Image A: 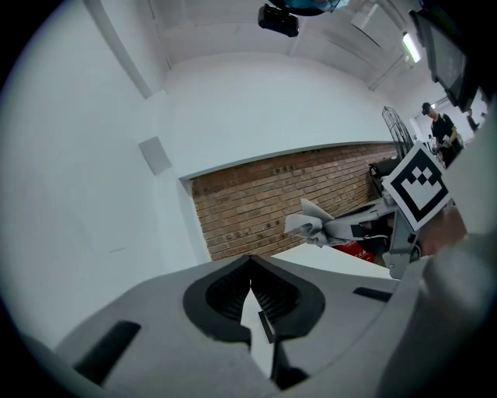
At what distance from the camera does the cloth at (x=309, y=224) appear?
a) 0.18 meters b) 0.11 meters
a)
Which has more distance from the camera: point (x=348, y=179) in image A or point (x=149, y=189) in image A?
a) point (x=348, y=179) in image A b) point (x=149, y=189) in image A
a)
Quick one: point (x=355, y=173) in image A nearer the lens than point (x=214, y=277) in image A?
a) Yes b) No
b)
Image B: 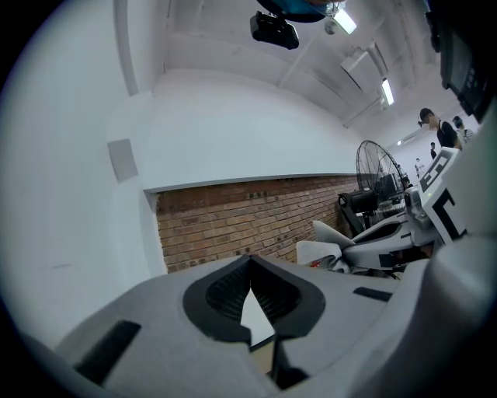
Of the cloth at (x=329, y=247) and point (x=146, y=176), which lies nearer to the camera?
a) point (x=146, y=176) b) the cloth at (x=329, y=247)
b)
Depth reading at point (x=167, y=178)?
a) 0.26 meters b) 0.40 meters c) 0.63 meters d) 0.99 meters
c)
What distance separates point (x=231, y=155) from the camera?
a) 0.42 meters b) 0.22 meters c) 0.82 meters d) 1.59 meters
c)
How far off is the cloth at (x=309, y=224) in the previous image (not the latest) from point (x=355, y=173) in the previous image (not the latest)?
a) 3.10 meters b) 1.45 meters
b)
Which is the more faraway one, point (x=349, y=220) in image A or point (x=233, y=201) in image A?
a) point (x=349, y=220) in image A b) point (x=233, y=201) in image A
b)
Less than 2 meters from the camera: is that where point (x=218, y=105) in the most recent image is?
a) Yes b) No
a)
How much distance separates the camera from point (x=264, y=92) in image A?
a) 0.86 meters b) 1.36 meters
a)
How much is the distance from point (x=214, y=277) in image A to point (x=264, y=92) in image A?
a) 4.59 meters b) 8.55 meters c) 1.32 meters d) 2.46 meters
c)
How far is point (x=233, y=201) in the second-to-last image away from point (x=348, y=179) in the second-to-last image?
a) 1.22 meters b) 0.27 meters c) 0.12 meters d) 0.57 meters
a)
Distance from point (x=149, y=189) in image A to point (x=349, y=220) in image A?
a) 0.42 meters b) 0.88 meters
b)
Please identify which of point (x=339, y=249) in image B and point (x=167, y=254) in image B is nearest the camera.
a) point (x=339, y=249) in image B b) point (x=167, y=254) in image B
a)
